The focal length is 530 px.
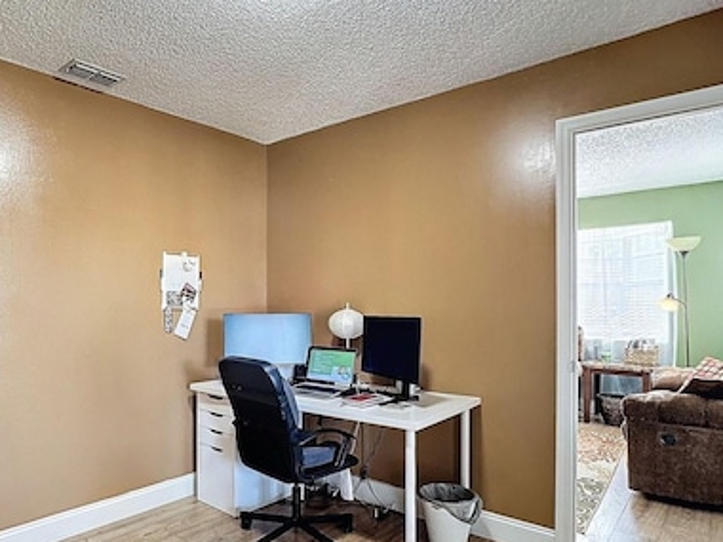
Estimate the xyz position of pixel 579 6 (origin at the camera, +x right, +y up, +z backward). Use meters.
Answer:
(0.85, 1.06, -2.39)

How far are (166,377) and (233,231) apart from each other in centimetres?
113

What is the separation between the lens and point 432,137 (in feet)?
10.6

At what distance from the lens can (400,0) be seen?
221 centimetres

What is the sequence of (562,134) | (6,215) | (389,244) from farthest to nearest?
1. (389,244)
2. (562,134)
3. (6,215)

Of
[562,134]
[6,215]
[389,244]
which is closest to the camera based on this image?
[6,215]

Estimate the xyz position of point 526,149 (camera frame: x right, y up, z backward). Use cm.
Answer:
(80, 61, -292)

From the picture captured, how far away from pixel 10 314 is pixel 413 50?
7.71 ft

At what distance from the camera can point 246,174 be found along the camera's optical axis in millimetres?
3791

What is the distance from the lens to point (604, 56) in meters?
2.76

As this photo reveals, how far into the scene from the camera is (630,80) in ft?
8.84

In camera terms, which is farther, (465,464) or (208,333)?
(208,333)

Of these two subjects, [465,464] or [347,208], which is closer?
[465,464]

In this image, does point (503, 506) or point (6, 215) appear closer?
point (6, 215)

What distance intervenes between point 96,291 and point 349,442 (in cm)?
161

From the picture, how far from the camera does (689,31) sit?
2.58m

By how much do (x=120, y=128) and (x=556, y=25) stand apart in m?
2.26

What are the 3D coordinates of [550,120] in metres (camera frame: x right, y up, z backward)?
(0.90, 0.73, -2.87)

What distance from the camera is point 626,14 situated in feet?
8.19

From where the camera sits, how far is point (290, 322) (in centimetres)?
337

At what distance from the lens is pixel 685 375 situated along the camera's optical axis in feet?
15.6

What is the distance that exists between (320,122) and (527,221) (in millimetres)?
1504

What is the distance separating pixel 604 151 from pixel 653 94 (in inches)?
87.3
